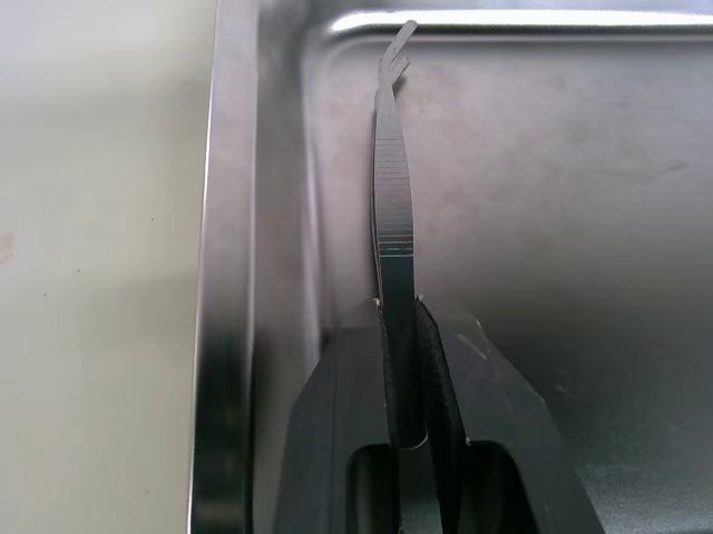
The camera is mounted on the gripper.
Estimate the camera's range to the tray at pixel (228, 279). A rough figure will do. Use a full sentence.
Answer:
The distance from the camera to the tray at pixel (228, 279) is 3 in.
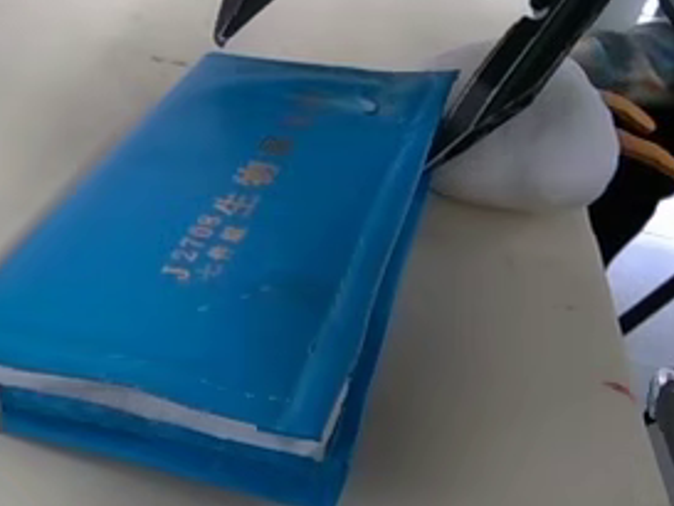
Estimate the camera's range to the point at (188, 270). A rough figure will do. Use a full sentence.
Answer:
The distance from the camera to the point at (188, 270) is 8 in.
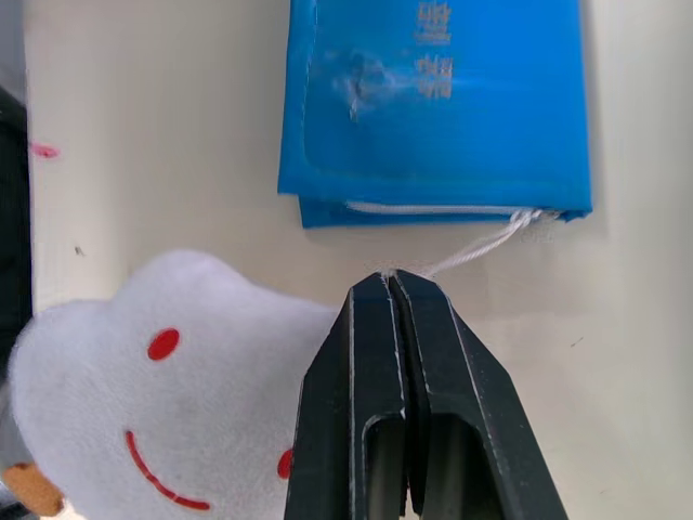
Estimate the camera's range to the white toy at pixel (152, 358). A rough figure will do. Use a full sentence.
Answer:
The distance from the camera to the white toy at pixel (152, 358) is 4 in.
